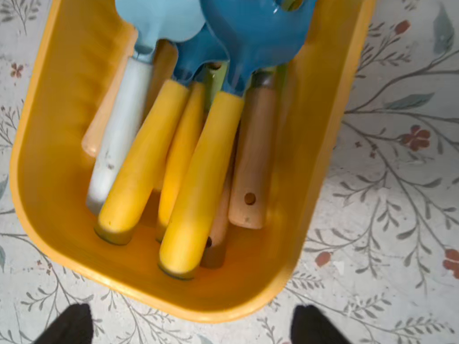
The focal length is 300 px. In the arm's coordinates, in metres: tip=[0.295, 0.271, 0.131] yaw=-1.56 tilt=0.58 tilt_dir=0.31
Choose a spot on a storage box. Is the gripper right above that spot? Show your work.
Storage box: pixel (88, 37)
Where the gripper would land: (227, 252)
Error right in the picture ≈ -0.094 m
Error up in the picture ≈ 0.132 m
Picture right, in the arm's axes = (cos(yaw), sin(yaw)) = (cos(-1.56), sin(-1.56)) = (0.011, -1.000)
Picture up, in the arm's axes = (-sin(yaw), cos(yaw)) = (1.000, 0.011)
Move = error right × picture right + error up × picture up = -0.094 × (0.011, -1.000) + 0.132 × (1.000, 0.011) = (0.131, 0.095) m
New position = tip + move = (0.295, 0.271) + (0.131, 0.095) = (0.426, 0.366) m
Length of the move = √(0.131² + 0.095²) = 0.162 m
Lined up (within 0.02 m)? 0.162 ≥ 0.02, so no
